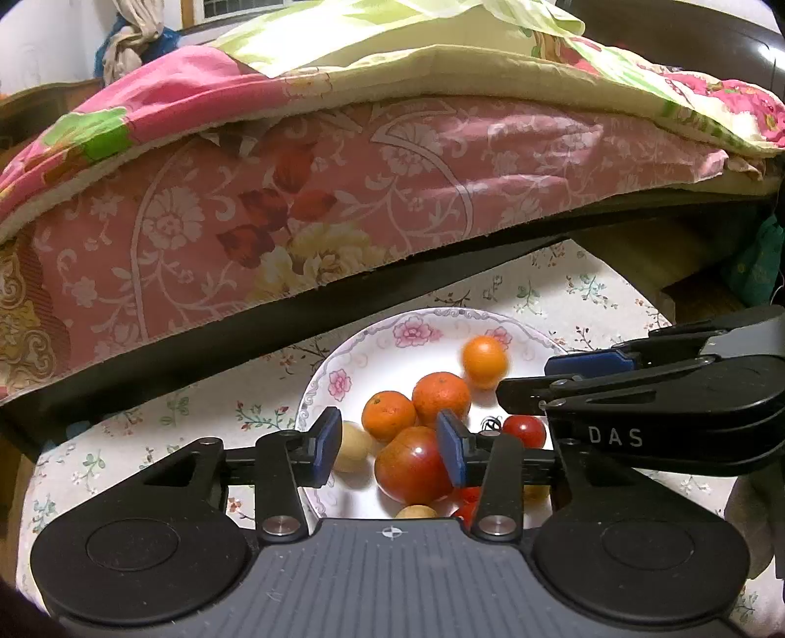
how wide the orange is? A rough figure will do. 3 centimeters
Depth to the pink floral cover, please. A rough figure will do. 23 centimeters
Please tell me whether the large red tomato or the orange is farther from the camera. The orange
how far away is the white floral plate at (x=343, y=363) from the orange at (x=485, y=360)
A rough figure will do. 9 centimeters
